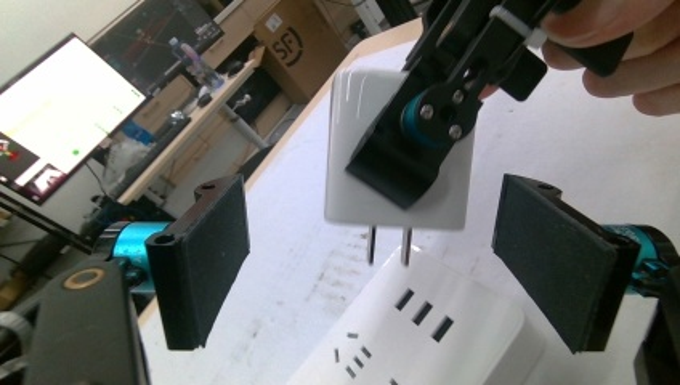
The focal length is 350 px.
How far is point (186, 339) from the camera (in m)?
0.071
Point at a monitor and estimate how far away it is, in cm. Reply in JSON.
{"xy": [69, 100], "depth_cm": 138.8}
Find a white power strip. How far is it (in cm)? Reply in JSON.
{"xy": [425, 331], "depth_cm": 17.1}
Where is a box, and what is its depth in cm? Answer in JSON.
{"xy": [299, 37], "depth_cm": 248.6}
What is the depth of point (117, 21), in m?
1.500
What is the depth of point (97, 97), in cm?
144.6
